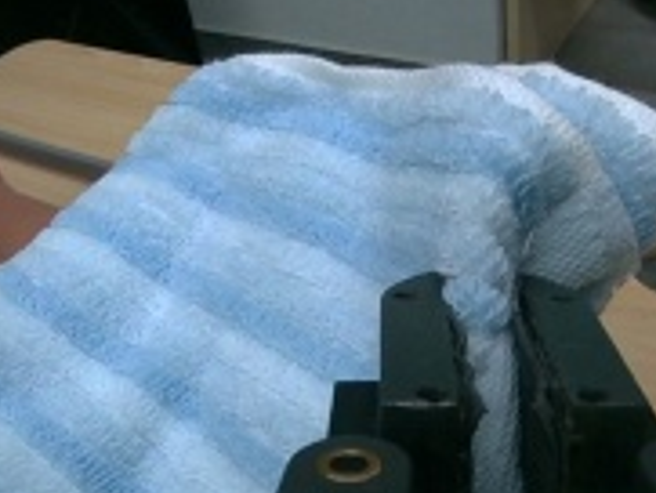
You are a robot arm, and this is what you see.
Q1. camera to pixel 215,16 distance pls
I need it in m.
A1. 1.74m from the camera.

Q2. Roughly how far is pixel 16,81 from pixel 215,16 in the actual scene? I need it in m.
A2. Roughly 1.17m.

Q3. What's the distance from my viewpoint to pixel 99,114? I need it in m.
A3. Roughly 0.57m from the viewpoint.

Q4. Checking: how far is pixel 429,45 from my camera right now? I need it in m.
A4. Roughly 1.56m from the viewpoint.

Q5. Pixel 233,34 — depth? I need it in m.
A5. 1.76m, roughly.

Q6. So how far away from us is pixel 559,436 in this picture? I need it in m.
A6. Roughly 0.07m from the viewpoint.

